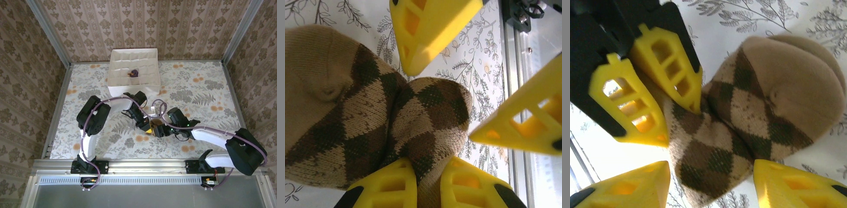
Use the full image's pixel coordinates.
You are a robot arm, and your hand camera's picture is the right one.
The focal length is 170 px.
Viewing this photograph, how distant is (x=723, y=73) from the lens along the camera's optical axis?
0.116 metres

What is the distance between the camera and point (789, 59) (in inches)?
3.72

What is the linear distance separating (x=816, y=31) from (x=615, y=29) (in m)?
0.115

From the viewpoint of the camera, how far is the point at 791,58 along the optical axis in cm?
9.4

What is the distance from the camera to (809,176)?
69 mm

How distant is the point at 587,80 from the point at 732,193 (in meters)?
0.118

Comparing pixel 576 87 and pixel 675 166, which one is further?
pixel 675 166

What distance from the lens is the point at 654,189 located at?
0.071 m

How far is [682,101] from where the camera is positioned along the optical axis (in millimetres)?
99

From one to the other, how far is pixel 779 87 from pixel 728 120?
37mm

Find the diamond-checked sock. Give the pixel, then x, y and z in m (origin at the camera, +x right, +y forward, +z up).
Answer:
[743, 117], at (0.021, 0.105, -0.008)

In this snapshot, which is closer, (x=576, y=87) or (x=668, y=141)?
(x=576, y=87)

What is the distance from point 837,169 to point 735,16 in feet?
0.419

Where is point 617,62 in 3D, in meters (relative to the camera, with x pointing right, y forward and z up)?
(-0.038, 0.069, 0.017)

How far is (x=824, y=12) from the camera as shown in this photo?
10.6 centimetres

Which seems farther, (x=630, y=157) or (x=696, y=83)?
(x=630, y=157)

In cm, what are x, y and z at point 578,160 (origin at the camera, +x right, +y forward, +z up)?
(-19.3, 24.6, -8.4)

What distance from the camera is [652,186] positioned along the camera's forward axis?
0.069 metres
